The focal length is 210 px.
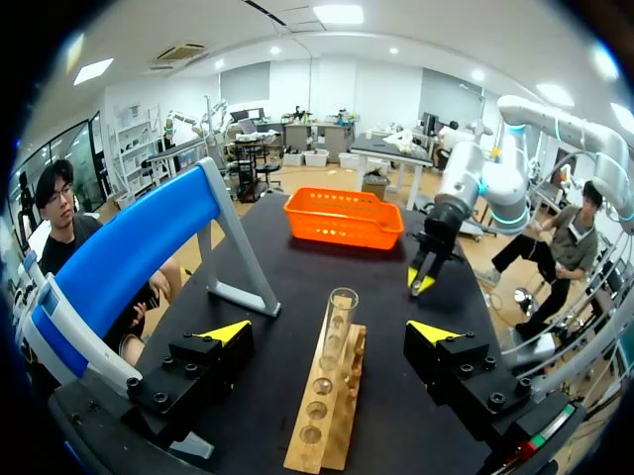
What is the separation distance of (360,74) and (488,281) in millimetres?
4881

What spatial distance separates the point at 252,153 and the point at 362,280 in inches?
107.43

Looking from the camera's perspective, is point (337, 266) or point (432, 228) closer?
point (432, 228)

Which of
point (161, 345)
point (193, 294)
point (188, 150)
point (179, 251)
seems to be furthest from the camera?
point (188, 150)

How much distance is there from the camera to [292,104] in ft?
14.054

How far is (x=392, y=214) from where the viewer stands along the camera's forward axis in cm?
58.2

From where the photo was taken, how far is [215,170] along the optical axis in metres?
0.225

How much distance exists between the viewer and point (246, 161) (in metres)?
2.507

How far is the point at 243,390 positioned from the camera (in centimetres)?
24.6

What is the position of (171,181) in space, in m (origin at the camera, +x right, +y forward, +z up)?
(-0.173, 0.179, 0.074)

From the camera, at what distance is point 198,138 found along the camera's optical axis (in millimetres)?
2790

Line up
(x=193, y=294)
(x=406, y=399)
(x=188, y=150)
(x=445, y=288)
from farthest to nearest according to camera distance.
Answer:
(x=188, y=150) > (x=445, y=288) > (x=193, y=294) > (x=406, y=399)

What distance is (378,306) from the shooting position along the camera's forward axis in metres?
0.390

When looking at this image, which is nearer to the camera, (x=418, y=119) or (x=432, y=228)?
(x=432, y=228)

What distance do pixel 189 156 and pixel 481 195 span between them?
5.717m

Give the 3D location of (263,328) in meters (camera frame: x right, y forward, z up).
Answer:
(-0.113, 0.341, -0.142)

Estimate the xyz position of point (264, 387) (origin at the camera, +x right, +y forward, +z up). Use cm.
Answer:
(-9.5, 25.5, -21.0)

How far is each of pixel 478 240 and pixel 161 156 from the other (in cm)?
418.5

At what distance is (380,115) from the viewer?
13.629 ft

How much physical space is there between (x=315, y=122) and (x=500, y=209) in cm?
440.9

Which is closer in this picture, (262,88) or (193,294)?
(193,294)

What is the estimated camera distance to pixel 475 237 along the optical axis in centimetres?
196.2

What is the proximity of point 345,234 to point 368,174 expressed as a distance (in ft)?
7.302
